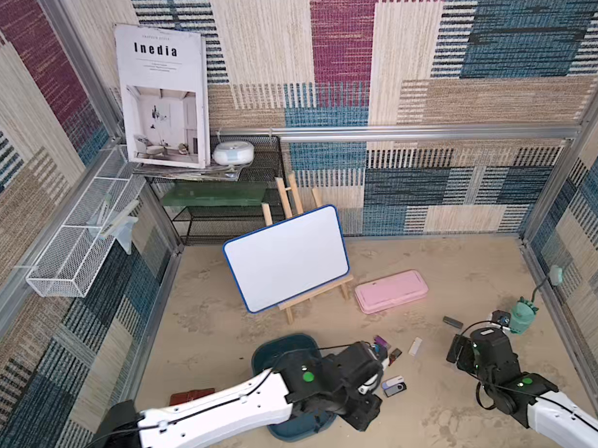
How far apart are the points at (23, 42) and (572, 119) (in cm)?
121.8
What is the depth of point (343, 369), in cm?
55.7
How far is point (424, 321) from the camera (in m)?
1.034
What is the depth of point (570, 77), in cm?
87.3
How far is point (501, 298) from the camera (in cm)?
107.7
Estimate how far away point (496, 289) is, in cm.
109.1
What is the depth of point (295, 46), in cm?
80.6
